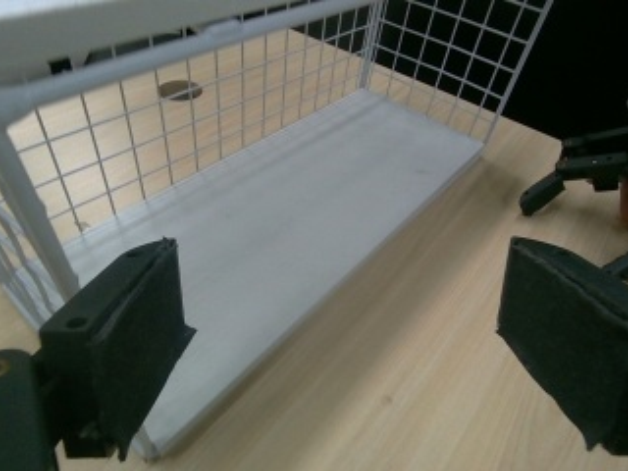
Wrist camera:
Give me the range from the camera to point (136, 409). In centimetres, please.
7.5
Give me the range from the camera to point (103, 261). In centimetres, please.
27.0
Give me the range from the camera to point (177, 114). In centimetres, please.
42.2
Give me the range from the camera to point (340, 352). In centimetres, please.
26.2
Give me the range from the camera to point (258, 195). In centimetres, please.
33.5
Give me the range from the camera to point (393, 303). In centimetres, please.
29.3
